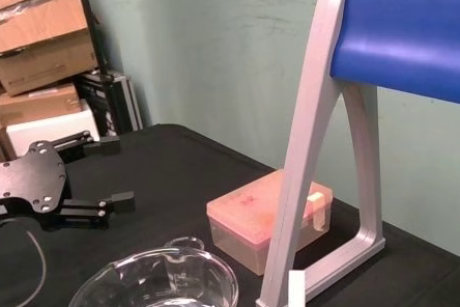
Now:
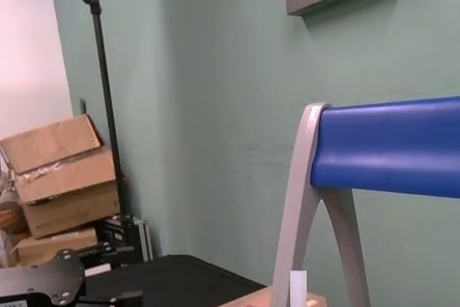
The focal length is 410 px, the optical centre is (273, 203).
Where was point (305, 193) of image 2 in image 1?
[323, 87]
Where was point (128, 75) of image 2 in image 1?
out of view
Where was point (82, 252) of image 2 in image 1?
[59, 142]
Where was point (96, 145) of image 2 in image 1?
out of view
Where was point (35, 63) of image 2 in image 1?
out of view
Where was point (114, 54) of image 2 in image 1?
out of view
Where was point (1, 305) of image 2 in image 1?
out of view
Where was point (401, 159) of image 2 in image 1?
[456, 56]
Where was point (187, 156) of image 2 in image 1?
[169, 1]
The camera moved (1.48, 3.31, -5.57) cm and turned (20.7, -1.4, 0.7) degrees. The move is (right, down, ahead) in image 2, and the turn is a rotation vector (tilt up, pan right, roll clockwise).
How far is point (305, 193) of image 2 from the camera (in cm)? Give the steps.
Same point in image 1: (323, 87)
Lens distortion: small
With the camera's turn undone = (323, 87) rotated by (-20.7, 1.4, -0.7) degrees = (331, 237)
Shift in y = 237 − 193 = 44 px
Pixels from centre = 237 − 203 = 34 px
Depth = (focal length × move down − pixels from centre × move ahead) ÷ shift = (410 × 3.31 − 34 × (-5.57)) ÷ 44 = (1357.1 − (-189.38)) ÷ 44 = 1546.48 ÷ 44 = 35.1 cm
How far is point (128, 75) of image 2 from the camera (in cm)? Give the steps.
Same point in image 1: out of view, so can't triangulate
Depth ≈ 163.0 cm
